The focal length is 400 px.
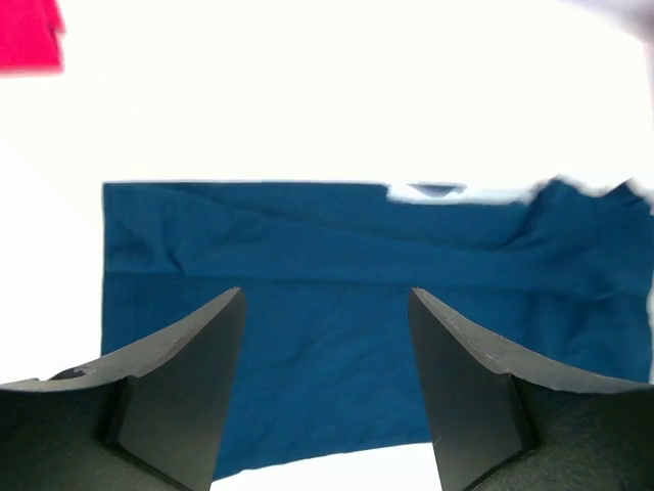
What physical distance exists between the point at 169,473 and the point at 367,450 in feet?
1.081

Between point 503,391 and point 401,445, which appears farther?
point 401,445

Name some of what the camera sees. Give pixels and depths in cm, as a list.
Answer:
- red shirt [30, 35]: 34.2 cm

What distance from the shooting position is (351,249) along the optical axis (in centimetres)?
39.9

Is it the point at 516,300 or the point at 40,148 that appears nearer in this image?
the point at 40,148

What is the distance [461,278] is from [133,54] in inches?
15.37

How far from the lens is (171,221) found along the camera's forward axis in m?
0.360

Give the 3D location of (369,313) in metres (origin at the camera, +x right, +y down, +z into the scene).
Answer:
(0.042, 0.060, 0.393)

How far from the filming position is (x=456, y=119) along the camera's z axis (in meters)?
0.463

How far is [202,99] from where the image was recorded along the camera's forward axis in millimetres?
392

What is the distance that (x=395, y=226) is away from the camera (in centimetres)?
41.5

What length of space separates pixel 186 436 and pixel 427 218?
0.369 metres

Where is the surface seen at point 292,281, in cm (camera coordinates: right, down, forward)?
(-3.1, 2.8, 37.9)

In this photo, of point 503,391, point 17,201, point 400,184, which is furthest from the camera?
point 400,184

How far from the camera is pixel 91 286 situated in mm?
339

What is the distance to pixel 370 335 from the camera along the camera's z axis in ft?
1.278

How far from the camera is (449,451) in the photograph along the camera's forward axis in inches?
4.06

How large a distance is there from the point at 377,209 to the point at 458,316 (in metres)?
0.306
